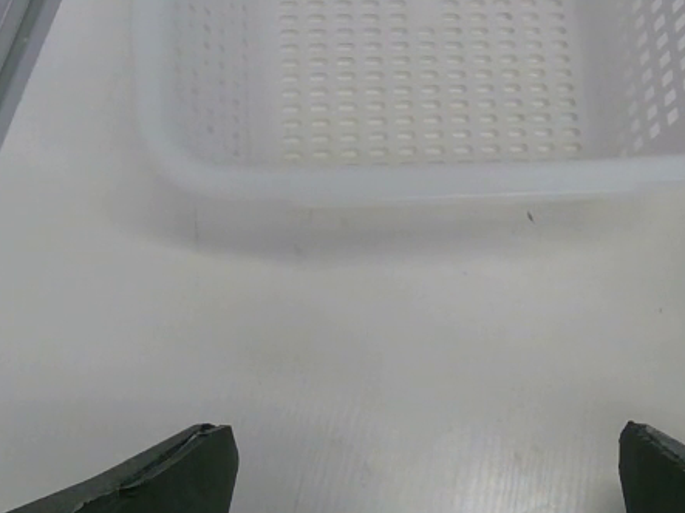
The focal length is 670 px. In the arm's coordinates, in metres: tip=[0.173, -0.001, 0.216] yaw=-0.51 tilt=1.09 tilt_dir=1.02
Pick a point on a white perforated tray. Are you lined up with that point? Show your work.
White perforated tray: at (342, 91)
Spot straight below the gripper: (400, 475)
Offset right in the image: about -0.036 m
Offset up in the image: about 0.216 m
Image right, in the arm's axes = (cos(yaw), sin(yaw)) = (cos(-0.51), sin(-0.51)) = (0.873, -0.488)
Image up, in the arm's axes = (-sin(yaw), cos(yaw)) = (0.488, 0.873)
Move = offset right * image right + offset up * image up = -0.036 * (0.873, -0.488) + 0.216 * (0.488, 0.873) = (0.074, 0.206) m
Target = tip + move = (0.173, -0.001) + (0.074, 0.206) = (0.247, 0.205) m
Distance to move = sqrt(0.074^2 + 0.206^2) = 0.219 m
Lined up (within 0.02 m)? 0.219 >= 0.02, so no
